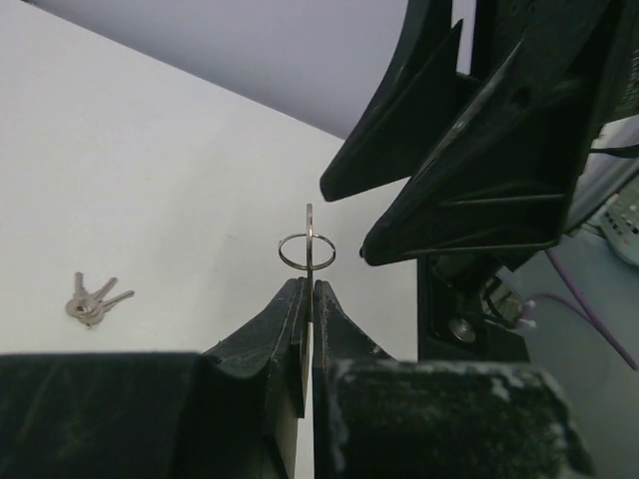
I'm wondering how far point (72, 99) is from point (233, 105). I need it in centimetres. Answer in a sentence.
They're about 20.9 cm apart.
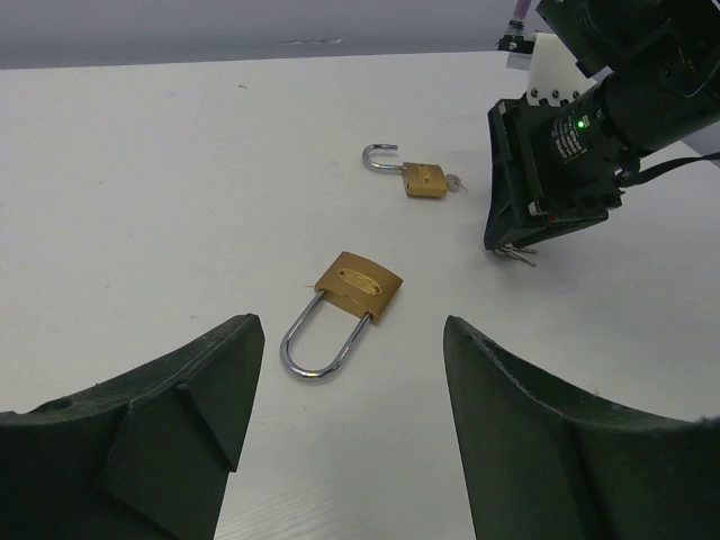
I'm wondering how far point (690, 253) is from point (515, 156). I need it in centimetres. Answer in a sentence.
They're about 27.1 cm apart.
